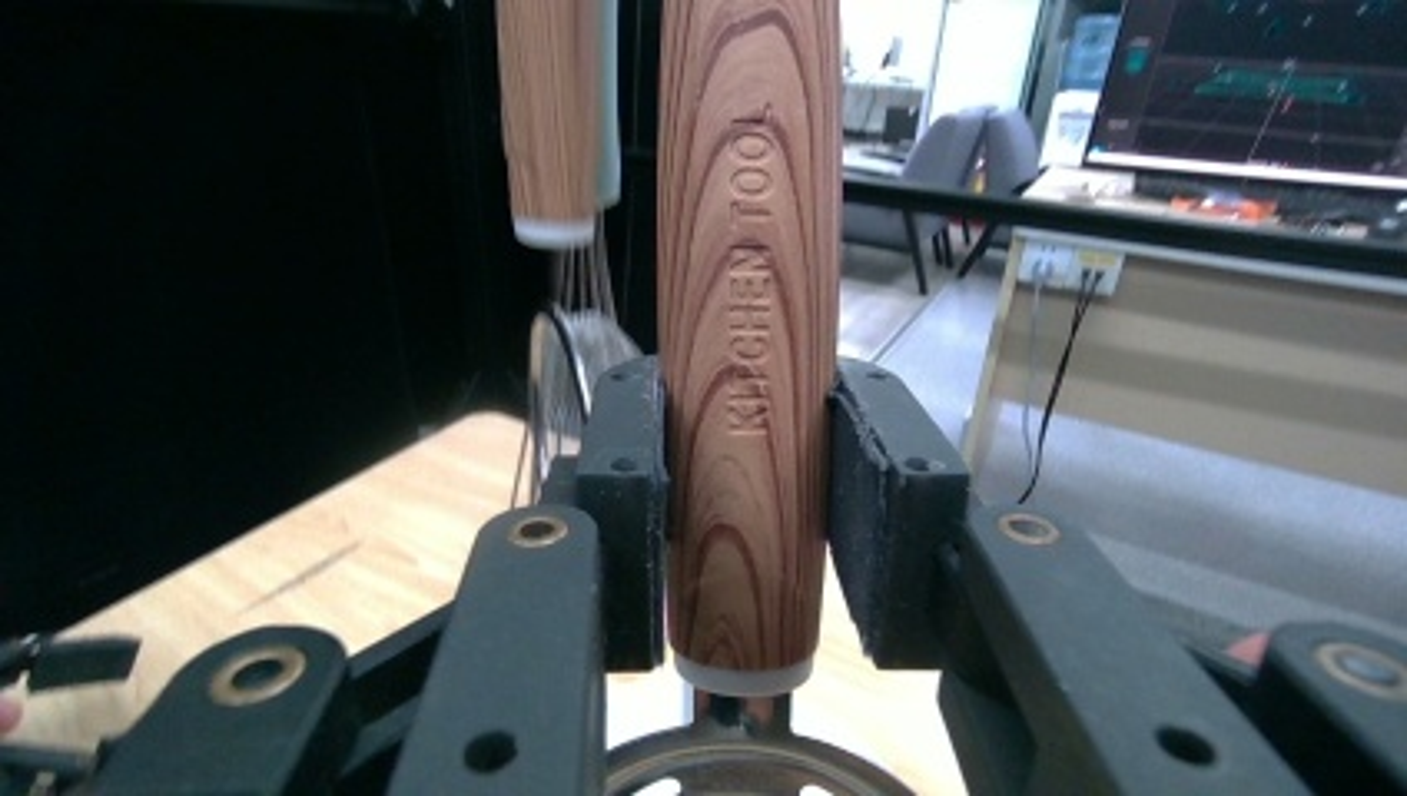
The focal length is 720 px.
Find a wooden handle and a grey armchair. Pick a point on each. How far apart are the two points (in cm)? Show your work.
Wooden handle: at (748, 71), depth ≈ 8.4 cm
Grey armchair: at (887, 227), depth ≈ 305.1 cm
Offset in the image plane ≈ 103.9 cm
Depth offset = 305.1 - 8.4 = 296.7 cm
Total distance = sqrt(offset in the image plane^2 + depth offset^2) = sqrt(103.9^2 + 296.7^2) = 314.4 cm
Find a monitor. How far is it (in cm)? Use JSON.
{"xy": [1252, 84], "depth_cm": 137.6}
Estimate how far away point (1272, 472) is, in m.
1.95
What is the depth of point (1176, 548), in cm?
164.7
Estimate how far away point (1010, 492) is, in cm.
183.3
